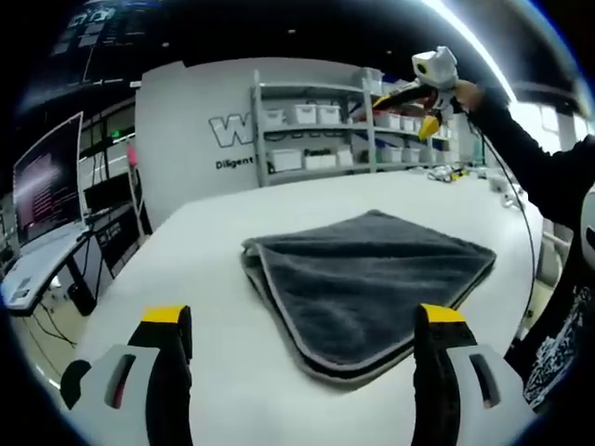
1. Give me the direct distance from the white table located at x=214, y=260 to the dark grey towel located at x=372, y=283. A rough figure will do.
0.3m.
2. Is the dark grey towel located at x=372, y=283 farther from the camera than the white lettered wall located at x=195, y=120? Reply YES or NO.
NO.
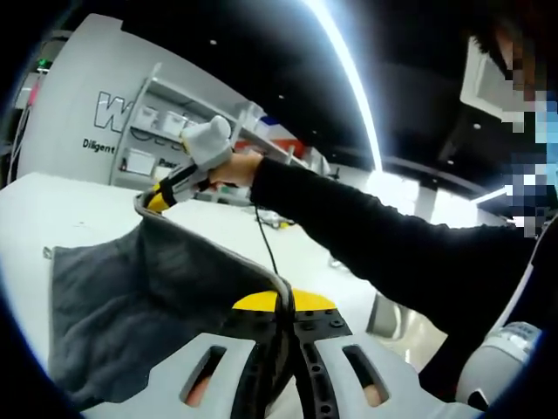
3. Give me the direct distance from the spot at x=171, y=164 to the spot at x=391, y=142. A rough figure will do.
4.5m.
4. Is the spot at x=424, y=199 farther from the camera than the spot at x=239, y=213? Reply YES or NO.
YES.
